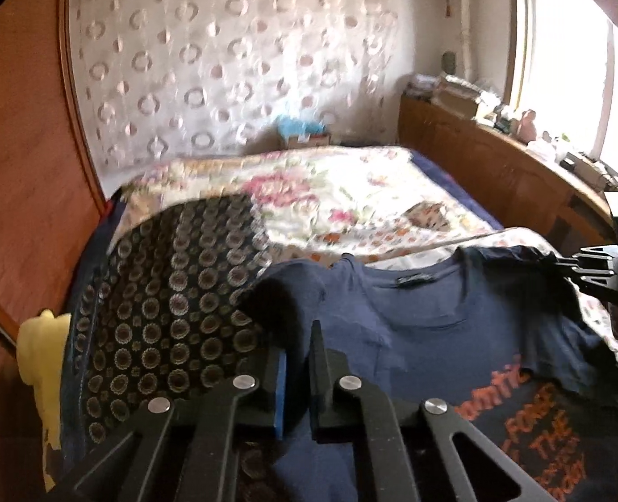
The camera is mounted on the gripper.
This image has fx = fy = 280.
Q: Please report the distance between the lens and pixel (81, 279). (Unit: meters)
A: 0.56
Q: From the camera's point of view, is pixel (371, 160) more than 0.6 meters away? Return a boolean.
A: True
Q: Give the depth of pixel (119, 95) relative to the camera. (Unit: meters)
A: 1.21
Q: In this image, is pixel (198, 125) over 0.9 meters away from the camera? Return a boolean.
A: True
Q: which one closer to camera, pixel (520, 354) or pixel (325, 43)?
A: pixel (520, 354)
